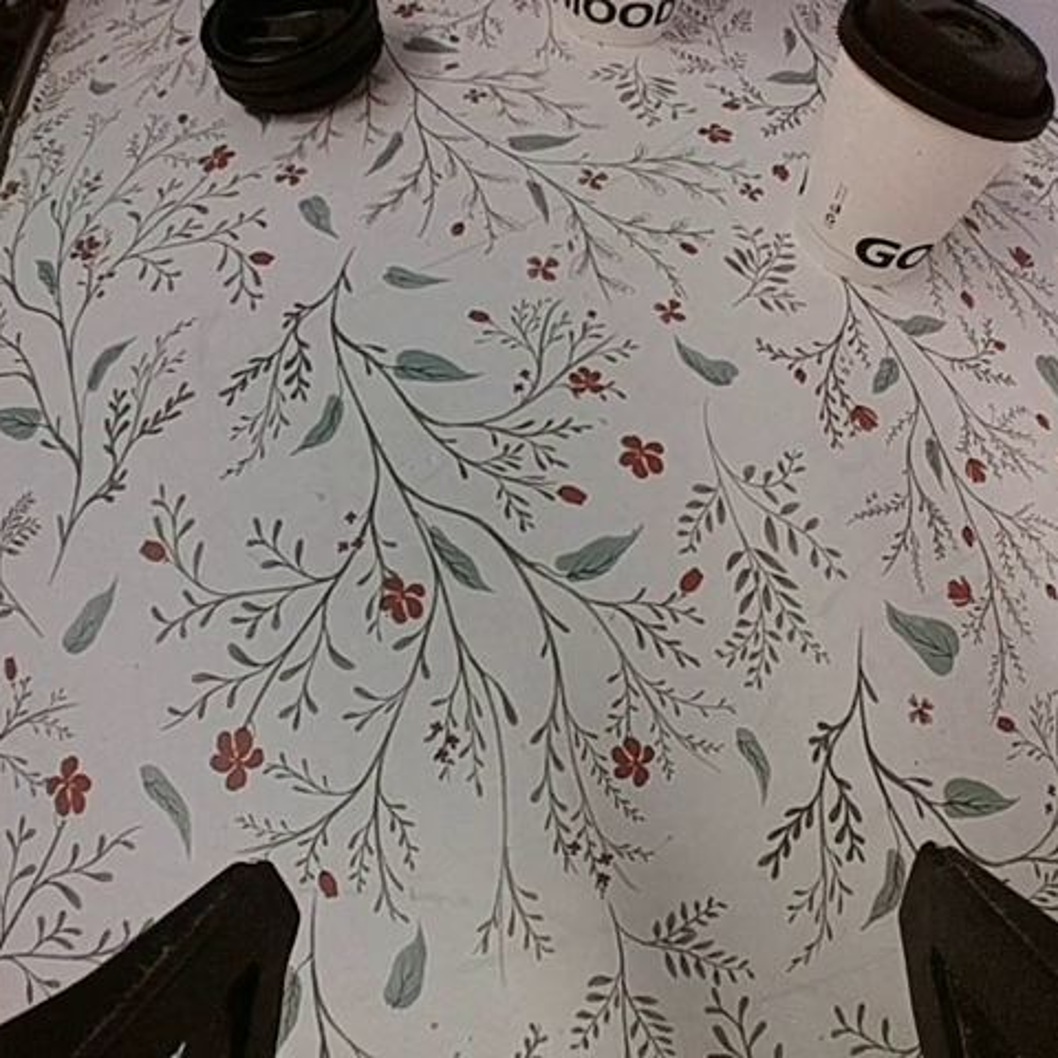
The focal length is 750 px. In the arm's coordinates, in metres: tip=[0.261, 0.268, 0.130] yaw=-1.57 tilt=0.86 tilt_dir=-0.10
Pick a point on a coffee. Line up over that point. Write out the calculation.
Coffee: pixel (902, 166)
Going straight down, the gripper lands at: (544, 871)
Gap right in the picture ~ 0.127 m
Gap up in the picture ~ 0.228 m
Picture right, in the arm's axes = (cos(yaw), sin(yaw)) = (cos(-1.57), sin(-1.57)) = (0.001, -1.000)
Picture up, in the arm's axes = (-sin(yaw), cos(yaw)) = (1.000, 0.001)
Move = gap right * picture right + gap up * picture up = 0.127 * (0.001, -1.000) + 0.228 * (1.000, 0.001) = (0.228, -0.127) m
Target = tip + move = (0.261, 0.268) + (0.228, -0.127) = (0.489, 0.141) m
Length of the move = sqrt(0.228**2 + (-0.127)**2) = 0.261 m
Lined up before the move (within 0.02 m)? 0.261 >= 0.02, so no
